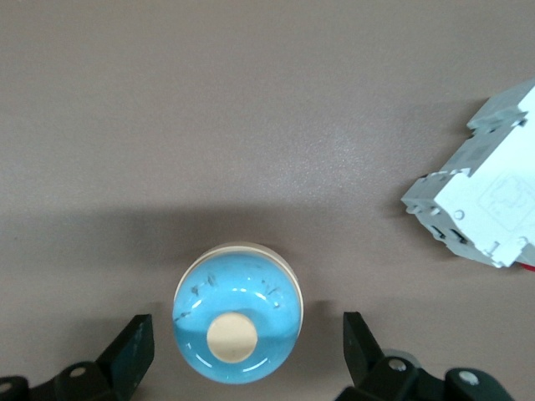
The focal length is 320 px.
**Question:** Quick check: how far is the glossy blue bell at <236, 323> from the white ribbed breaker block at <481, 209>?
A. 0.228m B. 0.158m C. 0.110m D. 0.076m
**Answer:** C

